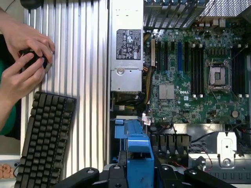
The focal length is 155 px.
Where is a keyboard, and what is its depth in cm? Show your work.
Location: (47, 137)
Endpoints: (25, 138), (65, 147)
Span in pixels = sqrt((65 - 25)^2 + (147 - 138)^2) = 41 px
Real span: about 11.7 cm
Depth = focal length * real span / span in pixels = 155 * 11.7 / 41 = 44.2 cm
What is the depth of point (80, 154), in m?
0.475
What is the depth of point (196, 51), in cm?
45.7
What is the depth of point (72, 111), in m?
0.452
